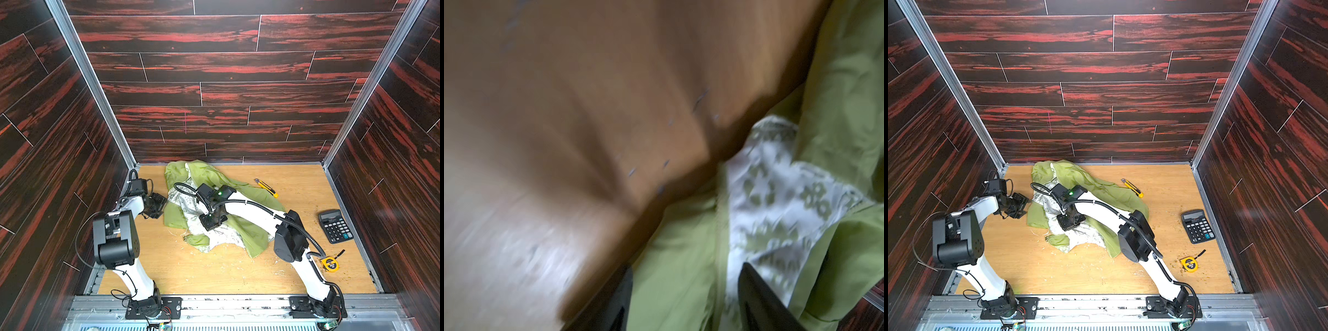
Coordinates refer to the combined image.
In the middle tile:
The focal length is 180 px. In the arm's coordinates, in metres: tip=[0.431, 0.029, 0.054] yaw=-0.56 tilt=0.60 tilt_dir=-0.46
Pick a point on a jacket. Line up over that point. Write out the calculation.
Jacket: pixel (854, 85)
Where the gripper would land: (660, 247)
Error right in the image ≈ 0.136 m
Error up in the image ≈ 0.082 m
Image right, in the arm's axes = (cos(yaw), sin(yaw)) = (cos(-0.56), sin(-0.56)) = (0.847, -0.531)
Image up, in the arm's axes = (-sin(yaw), cos(yaw)) = (0.531, 0.847)
Move = error right × image right + error up × image up = 0.136 × (0.847, -0.531) + 0.082 × (0.531, 0.847) = (0.159, -0.003) m
New position = tip + move = (0.431, 0.029) + (0.159, -0.003) = (0.590, 0.026) m
Length of the move = √(0.159² + (-0.003)²) = 0.159 m
Lined up already (within 0.02 m)? 0.159 ≥ 0.02, so no
